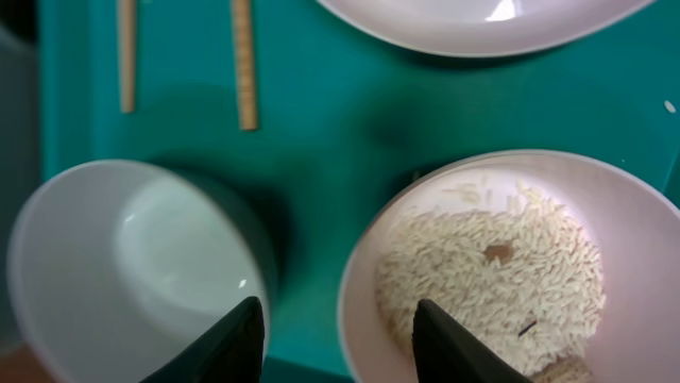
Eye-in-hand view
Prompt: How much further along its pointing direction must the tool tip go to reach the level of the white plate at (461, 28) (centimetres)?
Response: 8.0 cm.

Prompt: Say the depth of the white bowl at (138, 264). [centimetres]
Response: 18.9 cm.

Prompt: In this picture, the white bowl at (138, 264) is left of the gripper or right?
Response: Left.

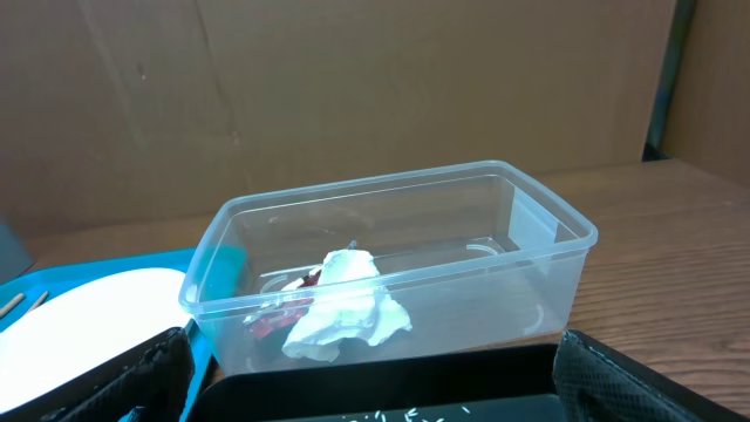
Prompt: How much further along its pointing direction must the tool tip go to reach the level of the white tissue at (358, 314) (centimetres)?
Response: 15.6 cm.

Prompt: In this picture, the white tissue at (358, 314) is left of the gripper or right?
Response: Left.

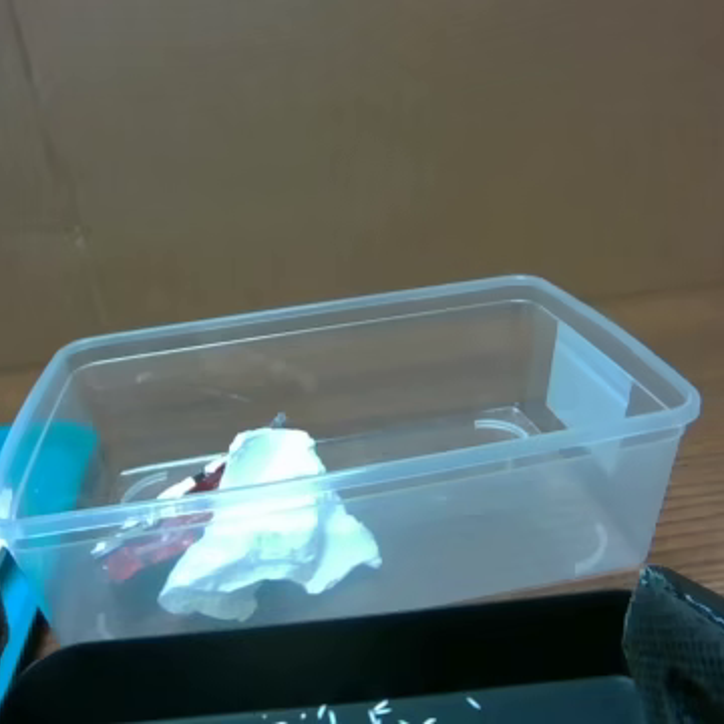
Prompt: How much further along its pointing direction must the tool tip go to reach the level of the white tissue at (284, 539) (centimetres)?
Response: 15.6 cm.

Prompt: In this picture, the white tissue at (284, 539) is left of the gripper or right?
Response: Left.

